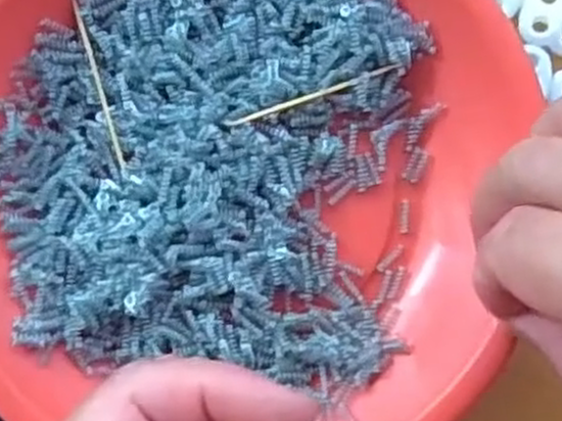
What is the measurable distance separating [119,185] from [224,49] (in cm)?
5.7

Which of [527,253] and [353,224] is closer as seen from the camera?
[527,253]

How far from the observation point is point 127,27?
0.263 meters

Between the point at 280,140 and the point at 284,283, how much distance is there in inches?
1.85

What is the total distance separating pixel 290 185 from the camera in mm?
265

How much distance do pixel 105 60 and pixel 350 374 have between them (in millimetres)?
129

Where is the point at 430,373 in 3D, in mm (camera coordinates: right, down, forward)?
(46, 50, 253)

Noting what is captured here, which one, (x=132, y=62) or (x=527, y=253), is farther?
(x=132, y=62)

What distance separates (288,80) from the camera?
0.263 meters

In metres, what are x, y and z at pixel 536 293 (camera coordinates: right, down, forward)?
(0.060, 0.020, 0.192)

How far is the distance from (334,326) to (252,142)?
0.066m

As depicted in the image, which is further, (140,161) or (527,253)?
(140,161)

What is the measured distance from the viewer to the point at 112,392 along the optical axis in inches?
6.96

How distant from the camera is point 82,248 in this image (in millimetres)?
261

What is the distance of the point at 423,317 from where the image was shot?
26.1 cm

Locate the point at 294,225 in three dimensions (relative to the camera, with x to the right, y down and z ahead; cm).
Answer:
(0.4, 0.5, 26.6)

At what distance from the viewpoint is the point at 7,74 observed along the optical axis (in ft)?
0.852

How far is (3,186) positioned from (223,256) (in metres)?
0.075

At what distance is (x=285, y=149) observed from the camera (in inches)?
10.49

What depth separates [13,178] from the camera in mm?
262
